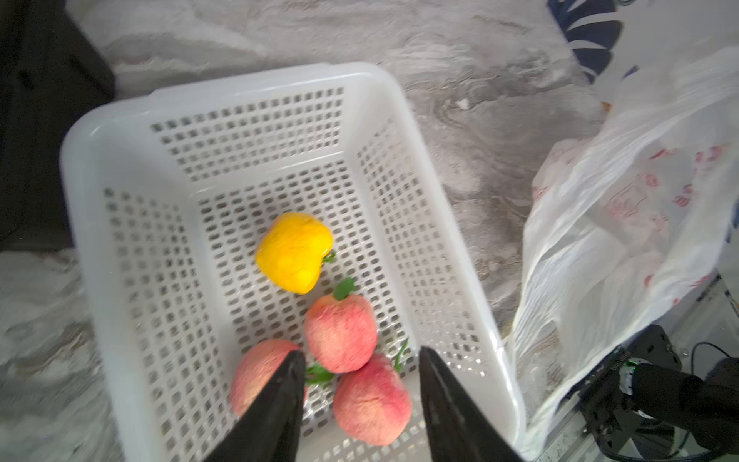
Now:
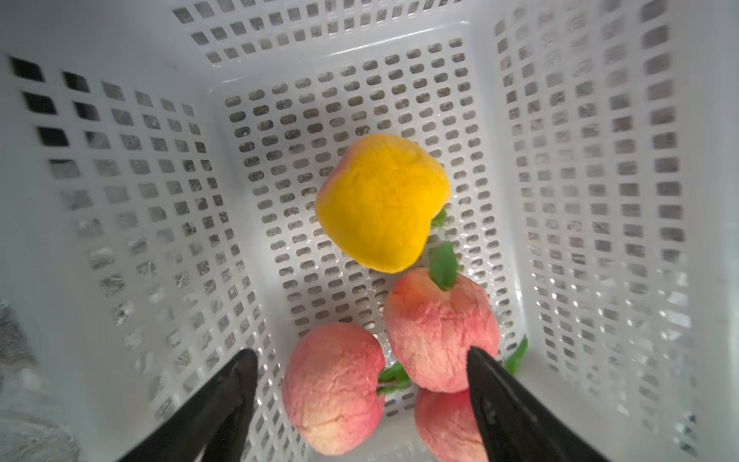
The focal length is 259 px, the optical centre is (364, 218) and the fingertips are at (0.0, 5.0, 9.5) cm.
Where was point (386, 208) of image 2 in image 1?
[292, 248]
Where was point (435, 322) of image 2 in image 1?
[329, 316]
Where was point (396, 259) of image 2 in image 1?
[301, 278]
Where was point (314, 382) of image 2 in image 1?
[252, 368]
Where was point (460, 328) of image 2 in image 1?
[344, 317]
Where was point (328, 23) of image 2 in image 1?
[263, 158]
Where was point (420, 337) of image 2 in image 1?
[321, 327]
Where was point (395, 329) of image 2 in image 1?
[308, 329]
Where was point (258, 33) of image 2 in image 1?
[222, 165]
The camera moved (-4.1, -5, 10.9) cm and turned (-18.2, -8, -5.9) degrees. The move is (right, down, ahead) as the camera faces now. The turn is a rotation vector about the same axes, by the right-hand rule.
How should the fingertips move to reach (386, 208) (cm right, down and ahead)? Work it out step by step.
Same point in image 1: (292, 248)
Lens distortion: small
With the camera's turn undone = (292, 248) rotated by (18.2, 8, 5.9) degrees = (331, 159)
Parallax in x = 331 - 386 = -55 px
Pixels from centre = 331 - 364 = -33 px
Depth = (focal length × move right - pixels from centre × move ahead) / parallax = (259 × (-4.1) - (-33) × 10.9) / (-55) = (-1061.9 - (-359.7)) / (-55) = -702.2 / (-55) = 12.8 cm
Right of the camera = (x - centre x) × depth / focal length = (386 - 364) × 12.8 / 259 = 1.1 cm
Down from the camera = (y - centre y) × depth / focal length = (208 - 218) × 12.8 / 259 = -0.5 cm
Offset = (right, down, depth) - fingertips = (1.1, -0.5, 12.8) - (0.0, 5.0, 9.5) = (1.1, -5.5, 3.3) cm
Is that point where the fingertips would close? no
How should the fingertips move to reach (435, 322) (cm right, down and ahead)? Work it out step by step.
Same point in image 1: (329, 316)
Lens distortion: small
With the camera's turn undone = (329, 316) rotated by (18.2, 8, 5.9) degrees = (362, 227)
Parallax in y = 227 - 322 = -95 px
Pixels from centre = 227 - 218 = 9 px
Depth = (focal length × move down - pixels from centre × move ahead) / parallax = (259 × (-5) - 9 × 10.9) / (-95) = (-1295 - 98.1) / (-95) = -1393.1 / (-95) = 14.7 cm
Right of the camera ≈ 4.0 cm
Down from the camera ≈ 5.5 cm
Offset = (right, down, depth) - fingertips = (4.0, 5.5, 14.7) - (0.0, 5.0, 9.5) = (4.0, 0.5, 5.2) cm
Is that point where the fingertips would close? no
